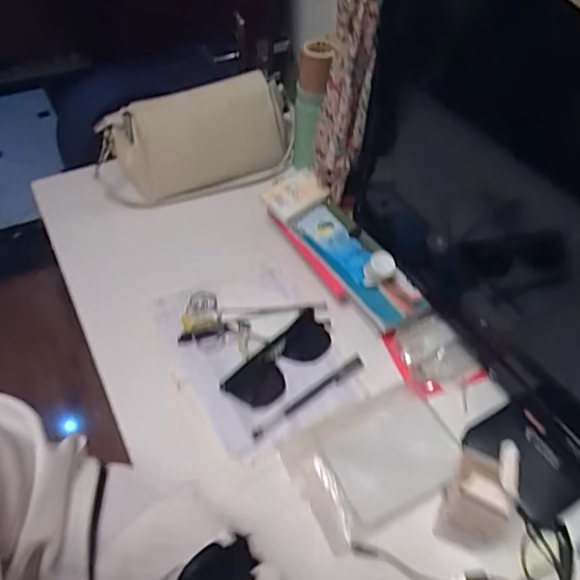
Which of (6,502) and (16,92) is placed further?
(16,92)

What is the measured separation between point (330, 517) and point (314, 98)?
480 mm

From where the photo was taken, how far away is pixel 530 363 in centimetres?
58.5

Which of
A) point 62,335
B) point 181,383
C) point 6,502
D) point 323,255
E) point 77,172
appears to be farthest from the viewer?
point 62,335

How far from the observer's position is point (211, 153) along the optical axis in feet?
2.441

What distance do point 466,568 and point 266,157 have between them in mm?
548

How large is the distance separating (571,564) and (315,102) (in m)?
0.551

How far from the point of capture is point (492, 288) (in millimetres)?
642

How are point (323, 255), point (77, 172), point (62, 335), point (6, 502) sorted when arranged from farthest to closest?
point (62, 335)
point (77, 172)
point (323, 255)
point (6, 502)

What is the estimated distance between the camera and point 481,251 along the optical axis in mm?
677

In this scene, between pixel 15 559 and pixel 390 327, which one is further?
pixel 390 327

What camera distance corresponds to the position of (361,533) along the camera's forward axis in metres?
0.479

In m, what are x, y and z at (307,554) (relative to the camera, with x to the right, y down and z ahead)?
(0.015, 0.223, 0.467)

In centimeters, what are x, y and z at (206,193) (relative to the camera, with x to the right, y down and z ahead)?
(-11.3, -13.0, 75.0)

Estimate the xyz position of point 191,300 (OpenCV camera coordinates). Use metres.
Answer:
(-0.111, 0.012, 0.621)

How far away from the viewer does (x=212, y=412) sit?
0.552m

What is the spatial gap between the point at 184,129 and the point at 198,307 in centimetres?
24.9

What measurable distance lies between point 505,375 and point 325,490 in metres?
0.231

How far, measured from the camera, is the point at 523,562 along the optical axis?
0.455 metres

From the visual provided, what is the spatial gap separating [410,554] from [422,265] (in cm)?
29.7

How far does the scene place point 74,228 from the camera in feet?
2.370

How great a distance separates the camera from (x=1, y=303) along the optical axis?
1725 millimetres

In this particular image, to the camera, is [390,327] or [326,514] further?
[390,327]
